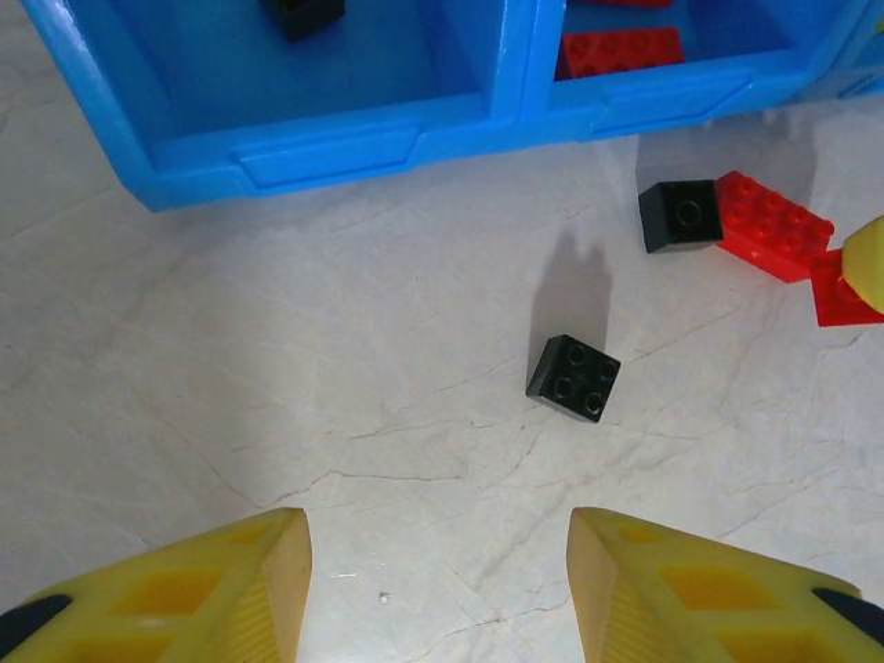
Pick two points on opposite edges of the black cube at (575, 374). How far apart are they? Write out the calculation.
Real span ≈ 3.2 cm
Edge pixels: (561, 410), (587, 346)
Apparent span = sqrt((587 - 561)^2 + (410 - 346)^2) = 69 px
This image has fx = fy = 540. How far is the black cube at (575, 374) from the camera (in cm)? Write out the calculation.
Distance = focal length * real span / apparent span = 540 * 3.2 / 69 = 25.0 cm
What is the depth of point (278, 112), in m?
0.256
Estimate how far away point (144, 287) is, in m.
0.241
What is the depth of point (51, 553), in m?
0.223
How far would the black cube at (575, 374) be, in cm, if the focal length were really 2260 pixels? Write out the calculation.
Distance = focal length * real span / apparent span = 2260 * 3.2 / 69 = 104.8 cm
